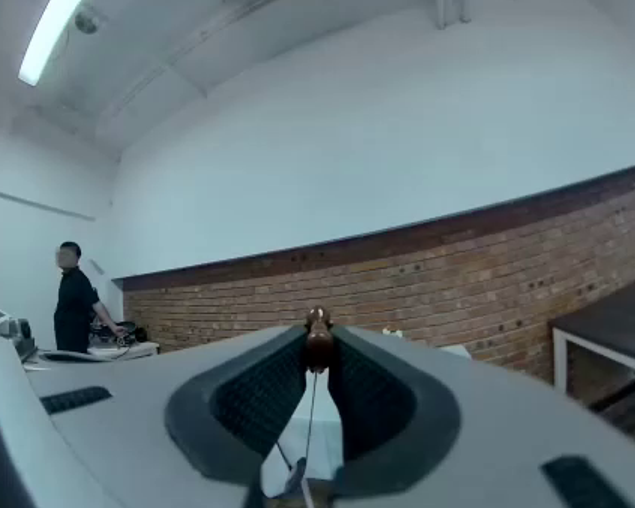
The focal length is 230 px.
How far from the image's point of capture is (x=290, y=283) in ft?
4.68

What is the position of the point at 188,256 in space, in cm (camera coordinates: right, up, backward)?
(-98.3, -3.8, -159.6)

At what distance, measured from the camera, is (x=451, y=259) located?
1096mm

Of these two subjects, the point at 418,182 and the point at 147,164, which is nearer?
the point at 418,182

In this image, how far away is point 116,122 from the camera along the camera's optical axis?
6.011ft

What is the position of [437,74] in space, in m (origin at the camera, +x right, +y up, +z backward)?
(0.740, 1.057, -1.007)

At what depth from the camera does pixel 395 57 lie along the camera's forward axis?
1.10 m

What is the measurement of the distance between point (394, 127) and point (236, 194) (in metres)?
1.10

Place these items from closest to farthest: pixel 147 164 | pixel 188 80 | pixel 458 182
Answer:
pixel 458 182 → pixel 188 80 → pixel 147 164

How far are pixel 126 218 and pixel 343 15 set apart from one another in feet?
9.51

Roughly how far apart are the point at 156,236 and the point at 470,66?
272.8 cm

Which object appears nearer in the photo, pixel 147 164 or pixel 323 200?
pixel 323 200

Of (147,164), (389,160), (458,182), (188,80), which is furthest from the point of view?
(147,164)

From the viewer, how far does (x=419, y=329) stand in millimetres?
1135

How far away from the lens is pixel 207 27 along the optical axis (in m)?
1.13

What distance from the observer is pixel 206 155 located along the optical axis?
1620 millimetres

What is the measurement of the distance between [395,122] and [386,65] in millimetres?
478

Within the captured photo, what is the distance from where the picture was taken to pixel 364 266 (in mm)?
1267

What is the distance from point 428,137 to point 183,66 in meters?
2.13

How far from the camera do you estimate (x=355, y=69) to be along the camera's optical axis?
1201mm

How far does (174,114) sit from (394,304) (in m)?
2.71

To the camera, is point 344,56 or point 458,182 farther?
point 344,56

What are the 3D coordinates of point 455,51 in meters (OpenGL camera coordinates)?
(0.901, 1.250, -0.958)
